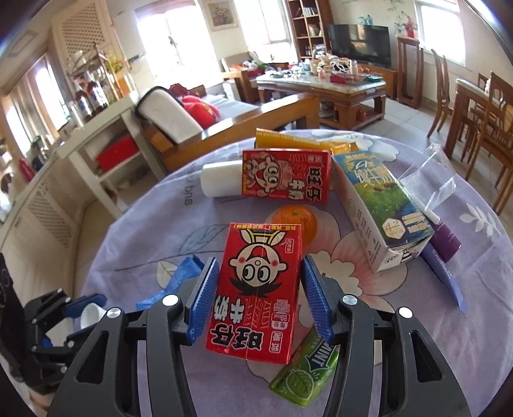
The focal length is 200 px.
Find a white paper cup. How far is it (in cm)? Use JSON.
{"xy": [219, 179], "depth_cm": 21.8}
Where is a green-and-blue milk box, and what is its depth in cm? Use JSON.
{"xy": [381, 208], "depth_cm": 13.4}
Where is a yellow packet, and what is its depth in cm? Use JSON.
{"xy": [301, 141], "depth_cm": 21.3}
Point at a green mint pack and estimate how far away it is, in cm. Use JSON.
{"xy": [305, 372], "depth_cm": 9.0}
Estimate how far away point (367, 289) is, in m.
0.136
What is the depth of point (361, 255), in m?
0.157
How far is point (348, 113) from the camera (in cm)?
141.0
